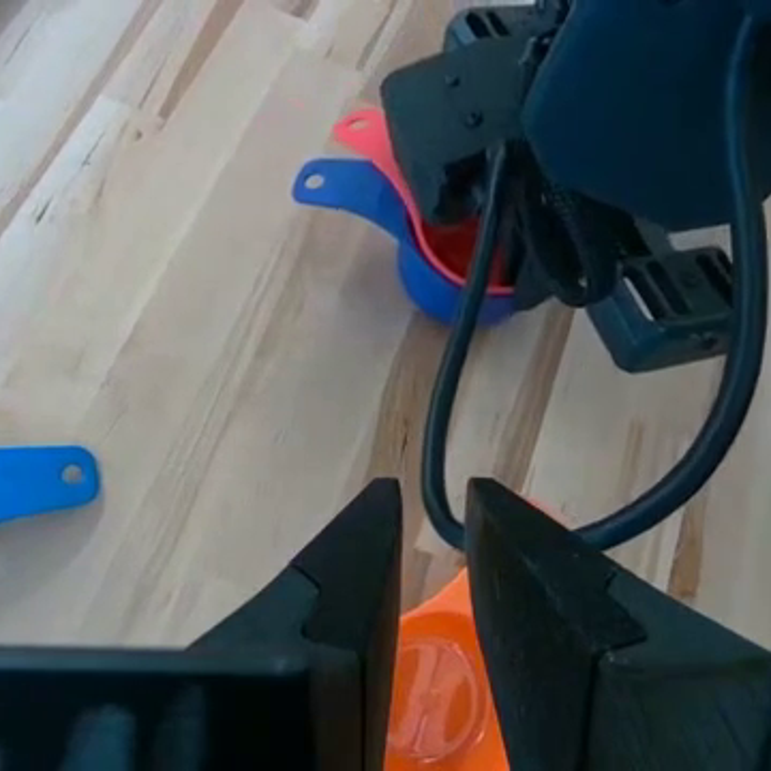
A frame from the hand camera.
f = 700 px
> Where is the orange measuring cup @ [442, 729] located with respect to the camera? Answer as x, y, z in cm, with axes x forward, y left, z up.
(32.0, -3.0, -15.7)
